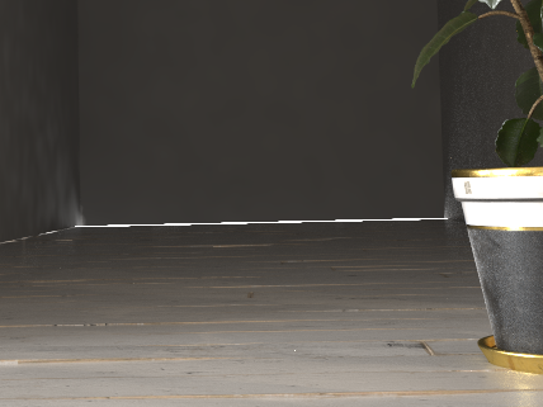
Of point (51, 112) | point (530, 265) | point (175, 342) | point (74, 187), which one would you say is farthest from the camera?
point (74, 187)

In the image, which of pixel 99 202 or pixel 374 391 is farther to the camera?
pixel 99 202

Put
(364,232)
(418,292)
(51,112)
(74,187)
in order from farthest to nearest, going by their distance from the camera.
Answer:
(74,187), (51,112), (364,232), (418,292)

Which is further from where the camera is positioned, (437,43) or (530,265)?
(437,43)

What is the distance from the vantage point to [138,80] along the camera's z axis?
26.8 feet

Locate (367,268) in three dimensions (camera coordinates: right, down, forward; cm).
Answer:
(31, 21, 365)

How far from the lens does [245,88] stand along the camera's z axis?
26.8ft

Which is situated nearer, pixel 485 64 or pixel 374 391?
pixel 374 391

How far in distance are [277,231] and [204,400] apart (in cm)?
507

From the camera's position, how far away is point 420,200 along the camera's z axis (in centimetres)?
816

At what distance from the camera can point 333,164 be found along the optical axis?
321 inches

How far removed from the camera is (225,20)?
8150mm

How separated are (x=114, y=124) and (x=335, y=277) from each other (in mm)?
5069

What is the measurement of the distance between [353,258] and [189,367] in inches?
94.7

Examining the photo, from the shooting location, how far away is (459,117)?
7.28 meters

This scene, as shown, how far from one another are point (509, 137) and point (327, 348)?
1.53 feet

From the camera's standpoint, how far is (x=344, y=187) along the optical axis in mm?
8162

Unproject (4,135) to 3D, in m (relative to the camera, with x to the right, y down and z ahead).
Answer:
(-1.42, -0.36, 5.92)

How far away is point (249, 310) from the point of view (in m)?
2.52

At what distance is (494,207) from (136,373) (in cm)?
59

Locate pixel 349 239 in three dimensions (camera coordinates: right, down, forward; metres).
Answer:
(0.38, 0.17, 5.50)

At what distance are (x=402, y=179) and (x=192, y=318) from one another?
19.4 ft

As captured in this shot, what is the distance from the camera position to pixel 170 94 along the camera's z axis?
8.16m
